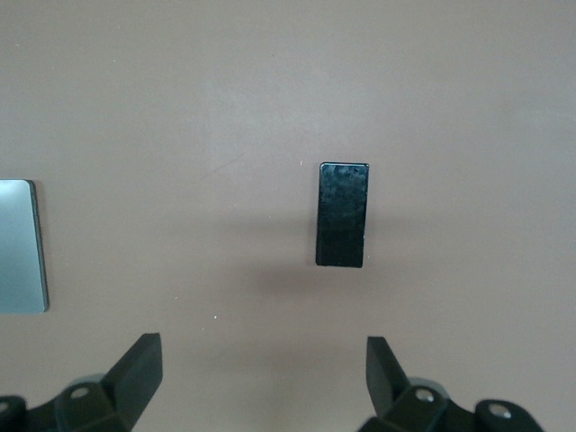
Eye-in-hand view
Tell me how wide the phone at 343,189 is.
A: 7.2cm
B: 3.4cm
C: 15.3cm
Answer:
A
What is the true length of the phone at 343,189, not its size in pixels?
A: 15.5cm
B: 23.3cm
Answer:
A
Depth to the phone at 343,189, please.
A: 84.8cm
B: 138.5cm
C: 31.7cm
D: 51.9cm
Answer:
D
